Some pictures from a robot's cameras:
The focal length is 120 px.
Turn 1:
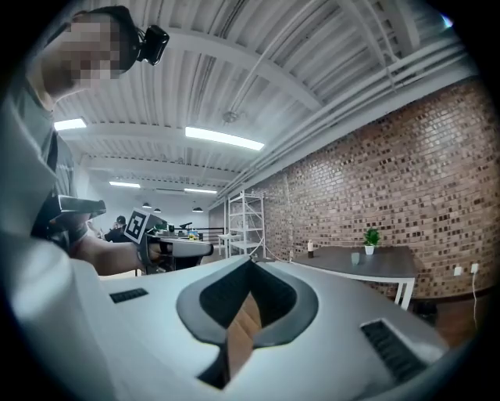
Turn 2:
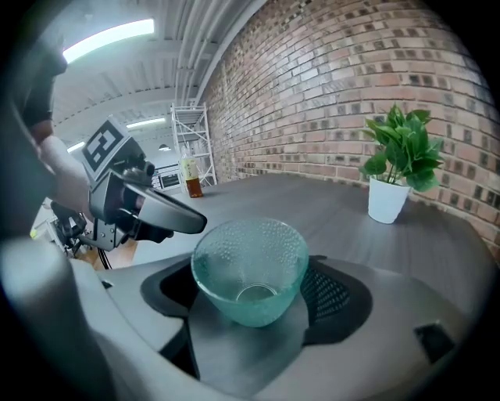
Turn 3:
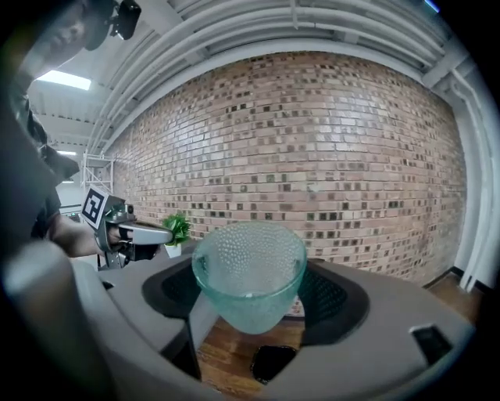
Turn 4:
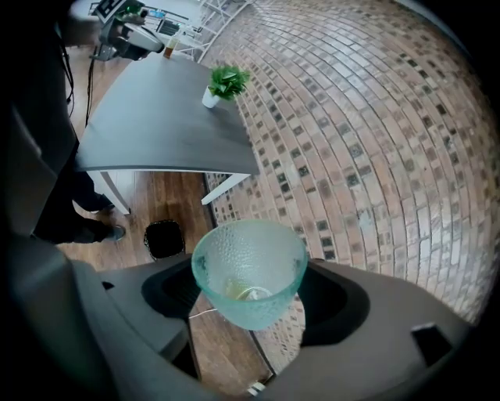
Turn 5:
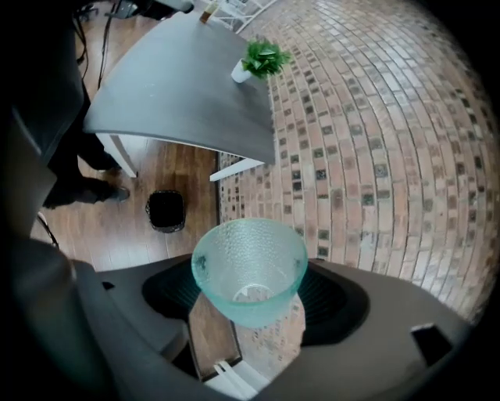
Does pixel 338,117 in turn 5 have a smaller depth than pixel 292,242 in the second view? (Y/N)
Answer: N
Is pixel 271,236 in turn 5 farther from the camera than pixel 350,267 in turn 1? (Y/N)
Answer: N
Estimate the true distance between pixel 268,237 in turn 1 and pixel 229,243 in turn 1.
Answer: 124 cm
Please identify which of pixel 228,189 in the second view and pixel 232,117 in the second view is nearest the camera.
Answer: pixel 228,189 in the second view
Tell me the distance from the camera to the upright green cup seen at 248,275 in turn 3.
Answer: 10 cm
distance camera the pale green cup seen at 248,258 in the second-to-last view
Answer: 10 cm
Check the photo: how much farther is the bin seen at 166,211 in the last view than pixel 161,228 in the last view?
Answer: 12 cm
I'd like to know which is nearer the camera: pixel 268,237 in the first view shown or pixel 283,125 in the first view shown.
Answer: pixel 283,125 in the first view shown
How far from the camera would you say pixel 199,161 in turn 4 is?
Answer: 44 cm
